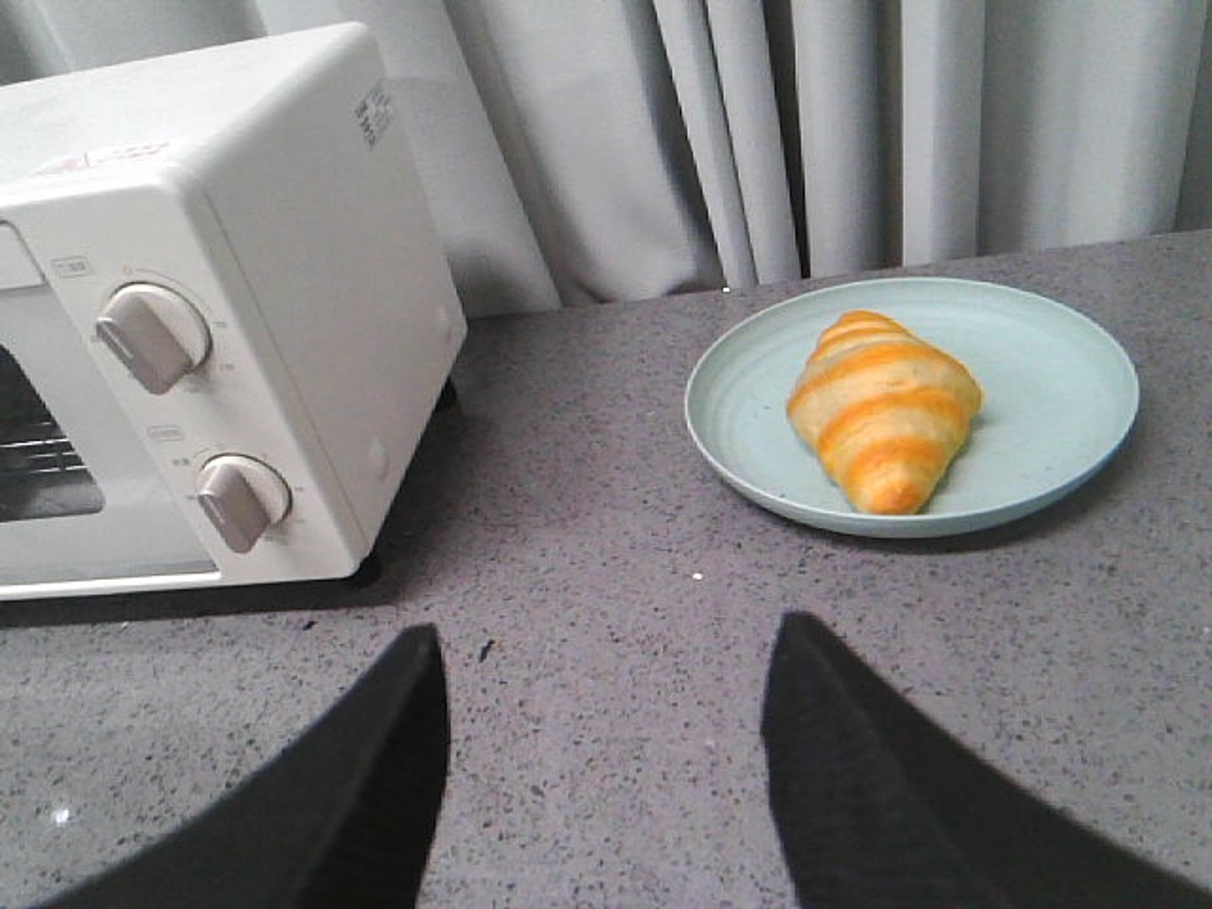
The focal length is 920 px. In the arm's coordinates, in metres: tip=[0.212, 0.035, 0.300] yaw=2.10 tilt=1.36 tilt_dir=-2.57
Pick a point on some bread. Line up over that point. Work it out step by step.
Bread: pixel (885, 406)
Spot straight below the gripper: below the picture
Gap right in the picture ≈ 0.092 m
Gap up in the picture ≈ 0.260 m
Picture right, in the arm's axes = (cos(yaw), sin(yaw)) = (cos(2.10), sin(2.10)) = (-0.505, 0.863)
Picture up, in the arm's axes = (-sin(yaw), cos(yaw)) = (-0.863, -0.505)
Move = gap right × picture right + gap up × picture up = 0.092 × (-0.505, 0.863) + 0.260 × (-0.863, -0.505) = (-0.271, -0.052) m
Target = tip + move = (0.212, 0.035) + (-0.271, -0.052) = (-0.059, -0.017) m
Distance to move = √((-0.271)² + (-0.052)²) = 0.276 m
Lined up before moving (within 0.02 m)? 0.276 ≥ 0.02, so no
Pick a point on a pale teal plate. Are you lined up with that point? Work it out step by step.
Pale teal plate: pixel (1057, 379)
Spot straight below the gripper: below the picture
Gap right in the picture ≈ 0.183 m
Gap up in the picture ≈ 0.304 m
Picture right, in the arm's axes = (cos(yaw), sin(yaw)) = (cos(2.10), sin(2.10)) = (-0.505, 0.863)
Picture up, in the arm's axes = (-sin(yaw), cos(yaw)) = (-0.863, -0.505)
Move = gap right × picture right + gap up × picture up = 0.183 × (-0.505, 0.863) + 0.304 × (-0.863, -0.505) = (-0.355, 0.004) m
Target = tip + move = (0.212, 0.035) + (-0.355, 0.004) = (-0.143, 0.039) m
Distance to move = √((-0.355)² + 0.004²) = 0.355 m
Lined up (within 0.02 m)? 0.355 ≥ 0.02, so no
